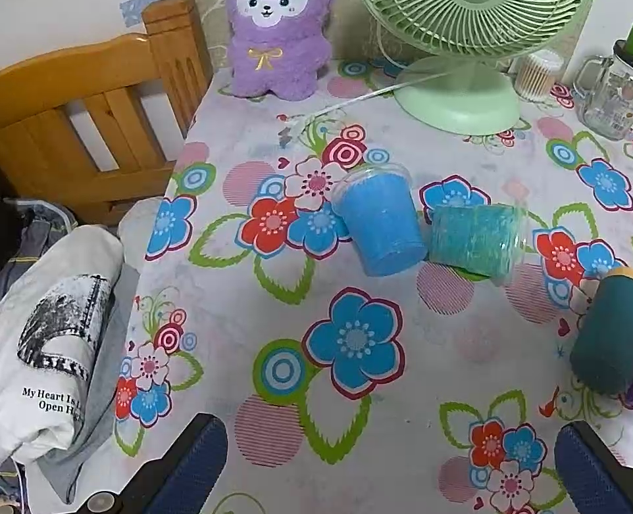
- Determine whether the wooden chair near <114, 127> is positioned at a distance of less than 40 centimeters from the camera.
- no
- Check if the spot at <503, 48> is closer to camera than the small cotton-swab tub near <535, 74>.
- yes
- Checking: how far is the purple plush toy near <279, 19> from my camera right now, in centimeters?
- 42.8 centimeters
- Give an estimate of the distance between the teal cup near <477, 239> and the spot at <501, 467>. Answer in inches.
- 7.5 inches
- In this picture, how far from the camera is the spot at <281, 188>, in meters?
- 0.431 meters
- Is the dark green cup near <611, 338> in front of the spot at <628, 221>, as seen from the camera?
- yes
